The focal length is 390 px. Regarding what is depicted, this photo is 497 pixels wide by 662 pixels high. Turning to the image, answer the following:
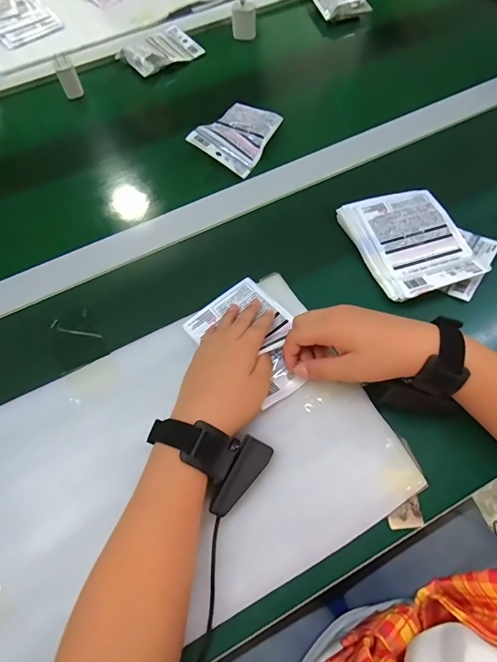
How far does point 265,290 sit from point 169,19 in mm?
622

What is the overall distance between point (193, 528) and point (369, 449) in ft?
0.559

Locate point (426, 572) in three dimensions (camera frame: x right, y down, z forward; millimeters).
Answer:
(206, 280, 450)

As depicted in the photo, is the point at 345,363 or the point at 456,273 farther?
the point at 456,273

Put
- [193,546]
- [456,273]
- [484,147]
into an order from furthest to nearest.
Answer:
[484,147] > [456,273] > [193,546]

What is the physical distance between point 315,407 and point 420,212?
10.98 inches

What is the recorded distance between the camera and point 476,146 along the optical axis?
2.042 feet

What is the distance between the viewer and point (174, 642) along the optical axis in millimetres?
289

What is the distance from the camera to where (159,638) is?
0.926 ft

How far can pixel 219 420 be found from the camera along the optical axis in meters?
0.324

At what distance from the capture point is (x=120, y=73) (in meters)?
0.675

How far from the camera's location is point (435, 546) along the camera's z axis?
46.2cm

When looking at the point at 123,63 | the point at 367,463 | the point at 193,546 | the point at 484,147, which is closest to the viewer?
the point at 193,546

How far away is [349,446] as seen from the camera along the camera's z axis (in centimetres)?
36.2

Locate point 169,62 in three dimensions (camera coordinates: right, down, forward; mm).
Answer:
(-136, -467, 674)

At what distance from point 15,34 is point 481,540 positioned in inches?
43.35

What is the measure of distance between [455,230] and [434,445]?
25.5 cm

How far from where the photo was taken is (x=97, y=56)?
0.673 meters

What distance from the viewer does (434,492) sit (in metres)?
0.355

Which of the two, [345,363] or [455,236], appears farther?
[455,236]

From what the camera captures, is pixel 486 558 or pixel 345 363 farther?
pixel 486 558

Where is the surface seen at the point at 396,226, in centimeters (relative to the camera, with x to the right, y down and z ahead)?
(17.7, -12.5, 46.5)

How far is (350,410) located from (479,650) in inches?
7.33
